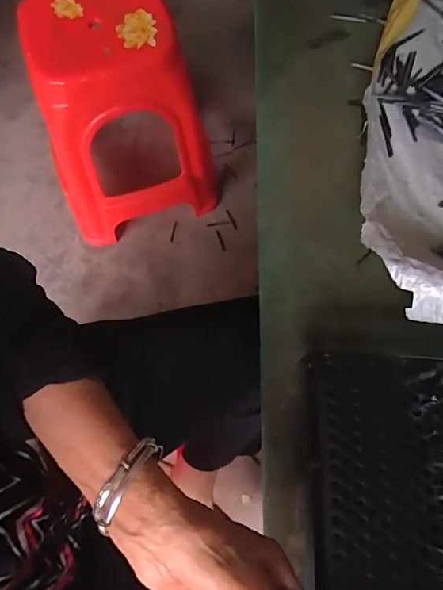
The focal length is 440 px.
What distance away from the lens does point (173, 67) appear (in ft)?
2.82

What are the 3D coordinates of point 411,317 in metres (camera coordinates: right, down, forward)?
(0.185, 0.022, 0.434)

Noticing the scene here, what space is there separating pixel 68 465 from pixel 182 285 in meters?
0.88

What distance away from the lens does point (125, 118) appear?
139.1 centimetres

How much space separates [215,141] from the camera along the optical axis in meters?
1.32

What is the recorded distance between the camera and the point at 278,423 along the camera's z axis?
421mm

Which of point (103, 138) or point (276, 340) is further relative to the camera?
point (103, 138)

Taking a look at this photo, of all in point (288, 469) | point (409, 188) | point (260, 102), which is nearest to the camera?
point (288, 469)

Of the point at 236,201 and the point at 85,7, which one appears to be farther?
the point at 236,201

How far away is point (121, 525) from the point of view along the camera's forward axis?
0.27 metres

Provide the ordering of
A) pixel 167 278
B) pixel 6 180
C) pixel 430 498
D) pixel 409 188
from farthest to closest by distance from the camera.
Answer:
pixel 6 180
pixel 167 278
pixel 409 188
pixel 430 498

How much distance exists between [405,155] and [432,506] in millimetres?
390

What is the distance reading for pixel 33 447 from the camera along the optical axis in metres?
0.36

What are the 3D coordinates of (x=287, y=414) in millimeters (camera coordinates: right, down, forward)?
(62, 112, 421)

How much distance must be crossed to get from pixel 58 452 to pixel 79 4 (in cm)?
95.2

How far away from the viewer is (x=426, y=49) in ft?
1.97

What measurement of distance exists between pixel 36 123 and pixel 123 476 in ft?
4.73

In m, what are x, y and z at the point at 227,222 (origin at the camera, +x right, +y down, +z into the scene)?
(0.018, -0.202, 1.226)

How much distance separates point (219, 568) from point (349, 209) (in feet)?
1.27

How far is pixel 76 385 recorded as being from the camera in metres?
0.30

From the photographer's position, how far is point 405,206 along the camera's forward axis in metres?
0.50

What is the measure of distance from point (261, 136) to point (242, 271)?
628mm
